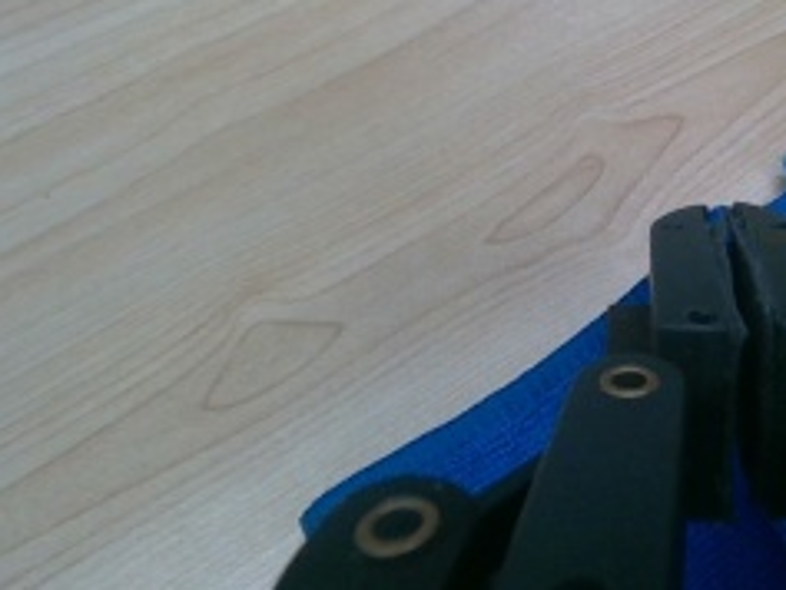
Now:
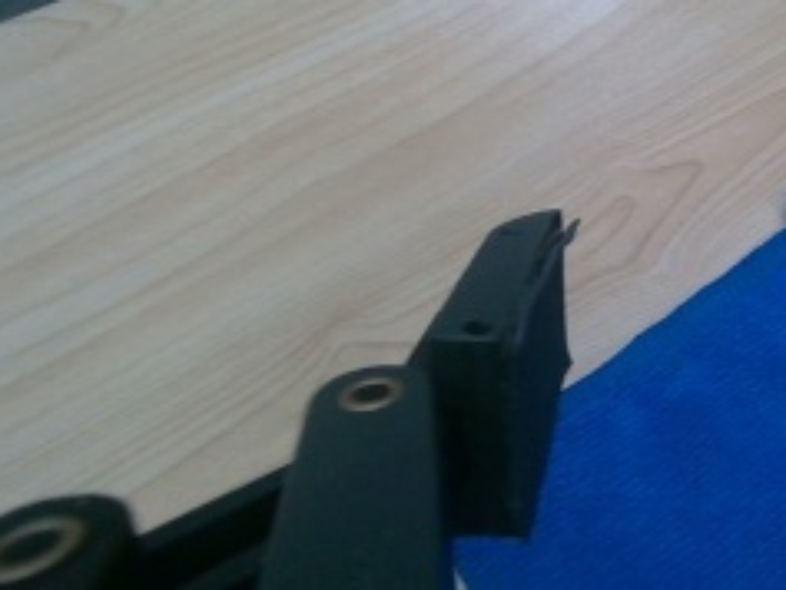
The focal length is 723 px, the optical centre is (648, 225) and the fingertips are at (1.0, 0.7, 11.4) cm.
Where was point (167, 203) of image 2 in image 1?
[45, 146]
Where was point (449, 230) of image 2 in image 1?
[386, 188]
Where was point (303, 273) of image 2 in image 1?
[209, 236]
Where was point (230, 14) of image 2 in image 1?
out of view
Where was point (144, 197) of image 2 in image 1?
[16, 136]
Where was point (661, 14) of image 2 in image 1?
out of view
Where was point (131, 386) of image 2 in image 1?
out of view
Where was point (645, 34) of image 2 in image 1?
out of view
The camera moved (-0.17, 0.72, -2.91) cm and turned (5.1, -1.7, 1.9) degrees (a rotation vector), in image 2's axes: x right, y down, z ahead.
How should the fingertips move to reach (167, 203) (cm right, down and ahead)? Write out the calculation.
Match in image 1: (45, 146)
Lens distortion: small
Corrected for the turn = (45, 146) rotated by (-5.1, 1.7, -1.9) degrees = (82, 231)
Shift in x = 82 - 167 = -85 px
Pixels from centre = 82 - 648 = -566 px
Depth = (focal length * move right - pixels from centre * move ahead) / shift = (723 * (-0.17) - (-566) * (-2.91)) / (-85) = (-122.91 - 1647.06) / (-85) = -1769.97 / (-85) = 20.8 cm
Right of the camera ≈ -14.0 cm
Down from the camera ≈ -0.6 cm
Offset = (right, down, depth) - fingertips = (-14.0, -0.6, 20.8) - (1.0, 0.7, 11.4) = (-15.0, -1.3, 9.4) cm
Would the fingertips close on that exact spot? no
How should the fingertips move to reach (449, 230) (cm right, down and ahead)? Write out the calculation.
Match in image 1: (386, 188)
Lens distortion: small
Corrected for the turn = (386, 188) rotated by (-5.1, 1.7, -1.9) degrees = (410, 261)
Shift in x = 410 - 449 = -39 px
Pixels from centre = 410 - 648 = -238 px
Depth = (focal length * move right - pixels from centre * move ahead) / shift = (723 * (-0.17) - (-238) * (-2.91)) / (-39) = (-122.91 - 692.58) / (-39) = -815.49 / (-39) = 20.9 cm
Right of the camera = (x - centre x) * depth / focal length = (449 - 648) * 20.9 / 723 = -5.8 cm
Down from the camera = (y - centre y) * depth / focal length = (230 - 225) * 20.9 / 723 = 0.1 cm
Offset = (right, down, depth) - fingertips = (-5.8, 0.1, 20.9) - (1.0, 0.7, 11.4) = (-6.8, -0.6, 9.5) cm
Would the fingertips close on that exact spot? no
